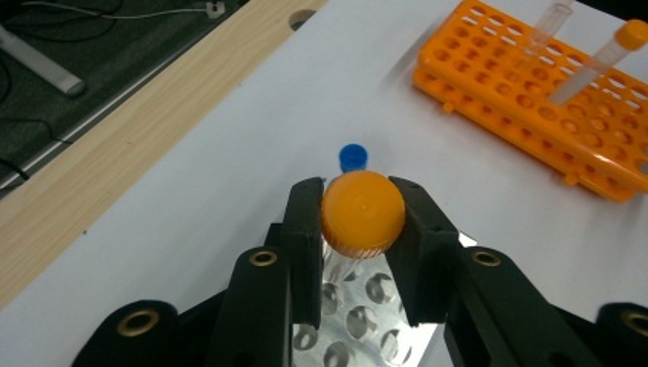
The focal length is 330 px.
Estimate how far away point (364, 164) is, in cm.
18.5
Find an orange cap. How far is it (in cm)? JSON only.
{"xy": [362, 204], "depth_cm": 8.9}
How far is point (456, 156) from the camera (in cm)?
33.5
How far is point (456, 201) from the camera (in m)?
0.31
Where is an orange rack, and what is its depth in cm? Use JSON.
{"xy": [586, 135], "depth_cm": 30.2}
